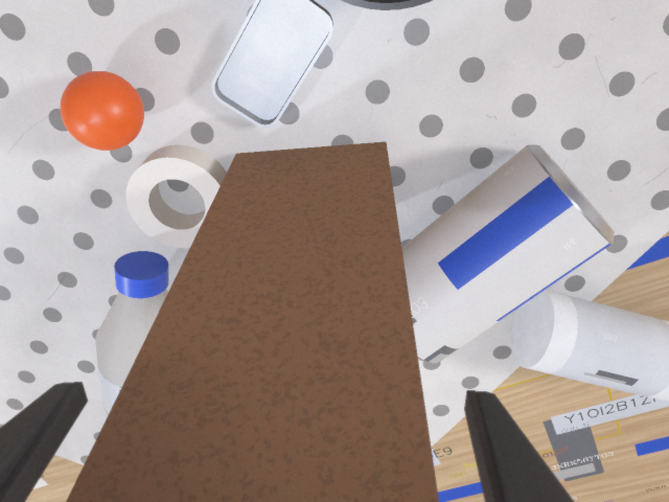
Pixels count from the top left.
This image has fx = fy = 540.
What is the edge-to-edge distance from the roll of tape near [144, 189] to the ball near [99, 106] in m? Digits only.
0.013
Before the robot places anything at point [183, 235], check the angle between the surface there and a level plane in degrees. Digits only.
0
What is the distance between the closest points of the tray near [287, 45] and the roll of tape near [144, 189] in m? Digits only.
0.034
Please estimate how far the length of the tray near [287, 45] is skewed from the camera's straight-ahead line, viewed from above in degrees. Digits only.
31
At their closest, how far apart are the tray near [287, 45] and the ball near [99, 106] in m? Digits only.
0.037
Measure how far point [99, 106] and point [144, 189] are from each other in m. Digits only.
0.056
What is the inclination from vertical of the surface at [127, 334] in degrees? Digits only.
64
